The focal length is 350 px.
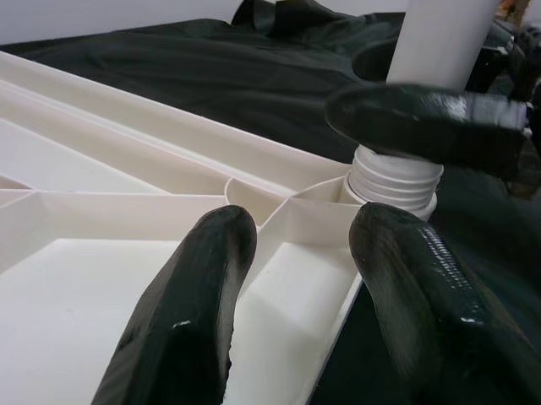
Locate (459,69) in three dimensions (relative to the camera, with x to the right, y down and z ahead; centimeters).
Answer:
(7.0, -5.0, 13.0)

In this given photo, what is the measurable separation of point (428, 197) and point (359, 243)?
8.6cm

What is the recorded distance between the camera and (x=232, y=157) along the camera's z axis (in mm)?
207

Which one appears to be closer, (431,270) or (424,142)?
(431,270)

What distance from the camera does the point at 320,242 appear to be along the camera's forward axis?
18.3 centimetres

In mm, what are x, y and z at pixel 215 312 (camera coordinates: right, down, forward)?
(-10, 19, 61)

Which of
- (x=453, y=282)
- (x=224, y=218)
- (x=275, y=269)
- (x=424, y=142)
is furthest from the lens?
(x=275, y=269)

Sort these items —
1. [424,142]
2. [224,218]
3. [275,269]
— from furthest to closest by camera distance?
[275,269] → [424,142] → [224,218]

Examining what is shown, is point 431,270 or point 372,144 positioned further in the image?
point 372,144

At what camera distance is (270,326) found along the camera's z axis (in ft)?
0.479

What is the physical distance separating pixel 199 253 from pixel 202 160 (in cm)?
14.9

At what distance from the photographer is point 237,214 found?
0.304ft

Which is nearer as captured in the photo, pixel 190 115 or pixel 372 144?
pixel 372 144

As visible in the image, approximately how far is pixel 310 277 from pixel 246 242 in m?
0.085

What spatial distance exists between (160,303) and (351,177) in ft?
0.413

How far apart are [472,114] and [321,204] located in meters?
0.079

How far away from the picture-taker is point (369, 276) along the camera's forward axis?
88 millimetres

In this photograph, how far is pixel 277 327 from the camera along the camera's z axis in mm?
145

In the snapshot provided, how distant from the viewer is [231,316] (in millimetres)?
75

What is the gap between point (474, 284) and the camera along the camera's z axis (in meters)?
0.061

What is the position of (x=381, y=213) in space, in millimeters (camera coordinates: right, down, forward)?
(26, 3, 83)

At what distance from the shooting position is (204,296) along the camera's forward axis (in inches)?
2.38

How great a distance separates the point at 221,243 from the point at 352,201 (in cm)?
10.6
